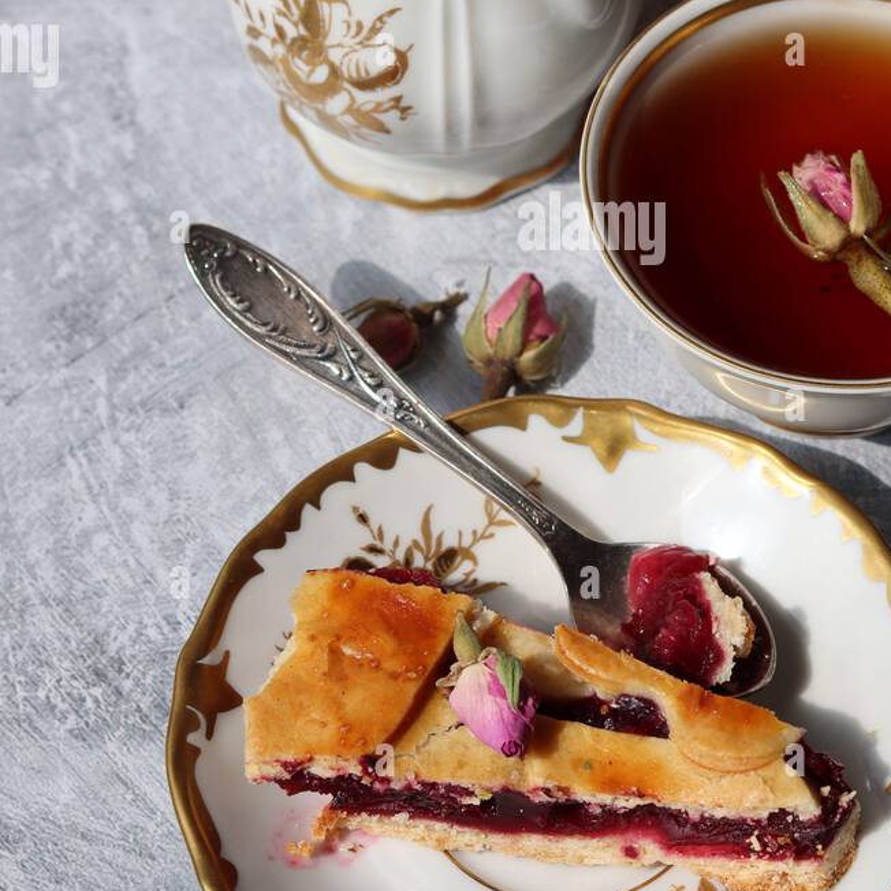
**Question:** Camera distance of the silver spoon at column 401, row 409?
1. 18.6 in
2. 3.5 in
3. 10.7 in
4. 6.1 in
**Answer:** 1. 18.6 in

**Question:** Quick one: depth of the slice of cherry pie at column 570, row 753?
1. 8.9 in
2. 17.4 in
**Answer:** 2. 17.4 in

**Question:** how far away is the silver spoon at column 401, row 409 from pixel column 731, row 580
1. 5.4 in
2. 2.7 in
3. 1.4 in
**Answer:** 2. 2.7 in

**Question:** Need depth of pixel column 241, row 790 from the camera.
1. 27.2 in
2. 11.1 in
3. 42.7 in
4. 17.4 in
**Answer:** 4. 17.4 in

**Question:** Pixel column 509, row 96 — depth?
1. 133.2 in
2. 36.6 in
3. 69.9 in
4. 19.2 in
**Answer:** 4. 19.2 in

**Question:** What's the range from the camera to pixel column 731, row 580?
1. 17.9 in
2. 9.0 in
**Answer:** 1. 17.9 in

